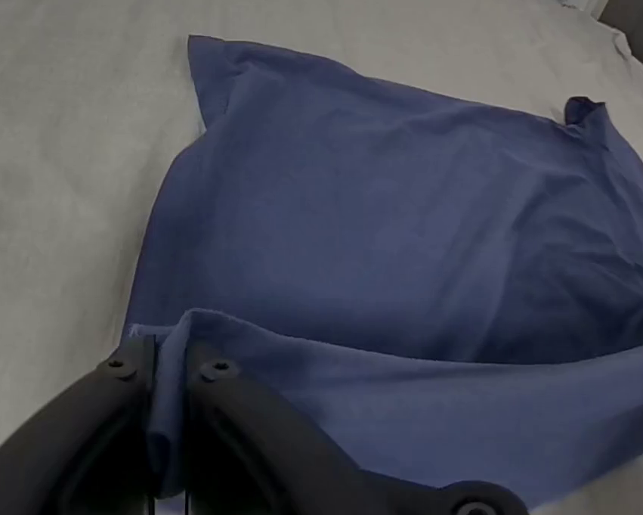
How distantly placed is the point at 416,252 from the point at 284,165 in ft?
0.34

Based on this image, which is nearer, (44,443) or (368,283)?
(44,443)

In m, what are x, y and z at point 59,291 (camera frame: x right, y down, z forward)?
(-0.127, 0.022, 0.186)

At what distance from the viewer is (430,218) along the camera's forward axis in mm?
308

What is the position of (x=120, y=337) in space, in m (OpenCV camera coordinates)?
(-0.093, 0.042, 0.190)

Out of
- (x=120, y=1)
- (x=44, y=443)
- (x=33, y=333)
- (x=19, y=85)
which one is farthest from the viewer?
(x=120, y=1)

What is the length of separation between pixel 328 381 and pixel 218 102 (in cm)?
20.3

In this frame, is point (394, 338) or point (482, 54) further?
point (482, 54)

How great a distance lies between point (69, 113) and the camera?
0.23 m

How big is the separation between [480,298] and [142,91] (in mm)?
276

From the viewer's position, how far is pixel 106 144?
9.22 inches

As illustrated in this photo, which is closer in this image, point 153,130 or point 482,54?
point 153,130

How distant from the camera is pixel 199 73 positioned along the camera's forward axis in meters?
0.29

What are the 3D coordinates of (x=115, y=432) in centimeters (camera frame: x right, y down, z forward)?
(-3.6, 3.5, 7.2)

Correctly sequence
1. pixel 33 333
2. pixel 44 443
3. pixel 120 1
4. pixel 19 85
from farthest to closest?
1. pixel 120 1
2. pixel 19 85
3. pixel 33 333
4. pixel 44 443

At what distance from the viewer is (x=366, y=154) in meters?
0.31

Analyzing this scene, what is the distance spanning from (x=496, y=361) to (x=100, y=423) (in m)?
0.25

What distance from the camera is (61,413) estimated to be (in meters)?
0.07

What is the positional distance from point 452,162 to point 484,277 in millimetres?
105

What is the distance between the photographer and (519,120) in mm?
431

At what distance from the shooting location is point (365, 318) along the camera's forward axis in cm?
24.8

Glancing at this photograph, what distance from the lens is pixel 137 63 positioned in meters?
0.28

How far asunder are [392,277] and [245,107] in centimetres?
14.9
